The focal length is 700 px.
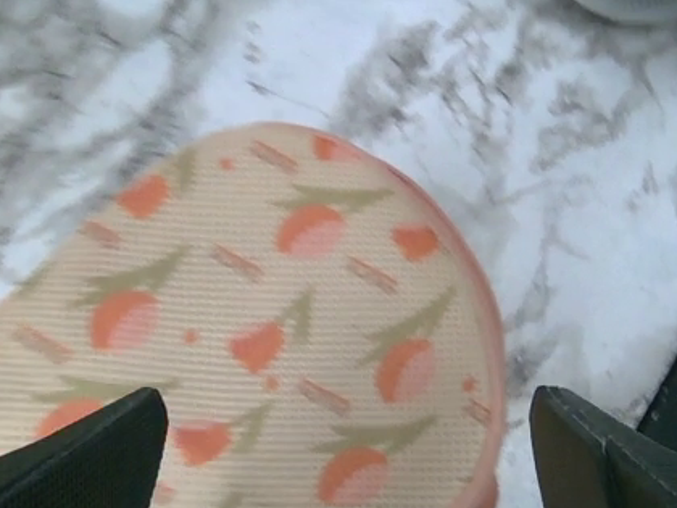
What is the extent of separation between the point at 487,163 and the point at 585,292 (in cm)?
8.4

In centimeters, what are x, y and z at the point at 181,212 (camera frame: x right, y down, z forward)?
(-6.3, -1.6, 29.0)

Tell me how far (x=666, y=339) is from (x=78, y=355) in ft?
0.909

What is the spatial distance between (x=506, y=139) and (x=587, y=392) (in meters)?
0.139

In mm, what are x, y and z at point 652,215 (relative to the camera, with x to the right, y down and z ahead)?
(171, -21, 372)

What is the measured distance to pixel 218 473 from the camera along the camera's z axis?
0.844 feet

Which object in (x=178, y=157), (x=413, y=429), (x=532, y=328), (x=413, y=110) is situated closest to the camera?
(x=413, y=429)

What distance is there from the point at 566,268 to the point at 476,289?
85mm

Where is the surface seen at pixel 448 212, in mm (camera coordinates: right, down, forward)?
(56, -21, 350)

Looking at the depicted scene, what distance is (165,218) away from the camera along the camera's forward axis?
0.947ft

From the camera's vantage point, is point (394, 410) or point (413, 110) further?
point (413, 110)

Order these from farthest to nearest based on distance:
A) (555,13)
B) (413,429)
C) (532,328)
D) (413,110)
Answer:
1. (555,13)
2. (413,110)
3. (532,328)
4. (413,429)

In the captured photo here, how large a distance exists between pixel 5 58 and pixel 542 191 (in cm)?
26.8

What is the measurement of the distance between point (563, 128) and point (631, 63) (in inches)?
2.78

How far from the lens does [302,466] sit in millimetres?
261

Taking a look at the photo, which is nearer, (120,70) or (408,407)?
(408,407)

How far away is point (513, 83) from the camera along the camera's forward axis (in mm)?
389

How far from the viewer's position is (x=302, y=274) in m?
0.286

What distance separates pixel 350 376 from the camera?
274 mm

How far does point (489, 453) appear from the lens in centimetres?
26.6

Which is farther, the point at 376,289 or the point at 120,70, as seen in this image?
the point at 120,70

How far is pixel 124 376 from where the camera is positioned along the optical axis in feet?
0.867

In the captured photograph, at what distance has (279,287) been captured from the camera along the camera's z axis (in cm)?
28.4
